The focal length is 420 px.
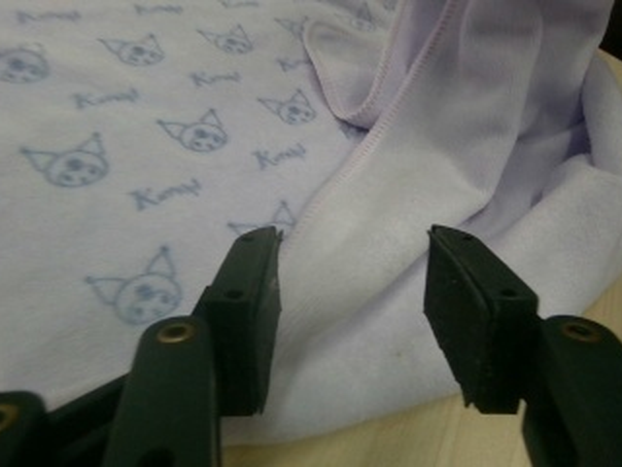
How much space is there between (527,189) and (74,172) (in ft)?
0.784

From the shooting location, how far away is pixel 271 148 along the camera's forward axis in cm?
20.5

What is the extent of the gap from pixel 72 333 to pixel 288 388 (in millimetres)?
70

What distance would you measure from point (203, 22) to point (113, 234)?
0.155 metres

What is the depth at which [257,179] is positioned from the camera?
0.626 feet

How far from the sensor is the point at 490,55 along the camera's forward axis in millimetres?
214

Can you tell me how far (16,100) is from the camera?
0.574 feet

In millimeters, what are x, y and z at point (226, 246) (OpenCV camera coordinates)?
(-33, 5, 166)

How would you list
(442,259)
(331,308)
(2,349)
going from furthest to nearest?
(331,308) → (2,349) → (442,259)

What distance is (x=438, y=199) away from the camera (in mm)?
211

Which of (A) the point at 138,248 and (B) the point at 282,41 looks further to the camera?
(B) the point at 282,41

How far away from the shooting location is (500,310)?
0.072 metres

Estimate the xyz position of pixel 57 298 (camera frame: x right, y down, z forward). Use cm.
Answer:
(-8.2, 2.1, 13.6)

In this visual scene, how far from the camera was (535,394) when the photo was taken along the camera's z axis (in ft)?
0.230

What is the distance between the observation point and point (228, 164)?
19.0cm

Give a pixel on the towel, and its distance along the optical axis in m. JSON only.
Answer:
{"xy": [144, 146], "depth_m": 0.181}

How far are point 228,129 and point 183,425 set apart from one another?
6.64 inches
